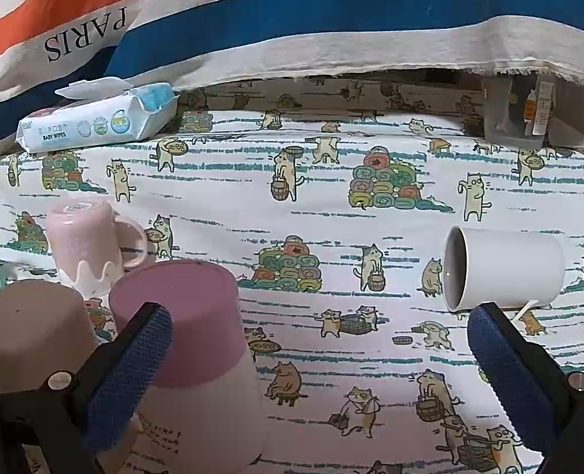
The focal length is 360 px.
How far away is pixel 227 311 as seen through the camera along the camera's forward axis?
0.151 meters

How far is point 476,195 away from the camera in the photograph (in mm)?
334

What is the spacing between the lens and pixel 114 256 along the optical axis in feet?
1.170

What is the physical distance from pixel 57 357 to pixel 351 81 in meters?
0.466

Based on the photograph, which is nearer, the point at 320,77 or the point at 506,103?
the point at 506,103

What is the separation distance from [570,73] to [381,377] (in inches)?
12.27

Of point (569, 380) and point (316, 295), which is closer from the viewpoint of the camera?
point (569, 380)

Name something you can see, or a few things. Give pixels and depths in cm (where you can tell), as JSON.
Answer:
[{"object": "small clear box", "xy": [514, 118]}, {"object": "beige cup", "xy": [26, 335]}, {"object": "pink mug", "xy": [90, 243], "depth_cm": 32.3}, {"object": "purple-and-white cup", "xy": [194, 355], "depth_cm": 14.3}, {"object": "white cup", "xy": [506, 270], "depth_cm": 27.1}]

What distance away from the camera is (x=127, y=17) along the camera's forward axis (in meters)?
0.375

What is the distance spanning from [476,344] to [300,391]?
159 millimetres

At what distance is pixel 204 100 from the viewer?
47.8 centimetres

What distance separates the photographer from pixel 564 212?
322 mm

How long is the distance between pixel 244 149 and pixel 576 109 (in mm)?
438

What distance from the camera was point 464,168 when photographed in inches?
12.92

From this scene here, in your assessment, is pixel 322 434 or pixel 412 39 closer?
pixel 322 434

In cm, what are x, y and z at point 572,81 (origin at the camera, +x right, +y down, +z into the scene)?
(25.6, -13.7, 22.6)

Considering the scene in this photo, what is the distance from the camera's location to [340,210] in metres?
0.356

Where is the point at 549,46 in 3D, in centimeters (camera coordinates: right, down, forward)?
(22.6, -16.4, 21.8)
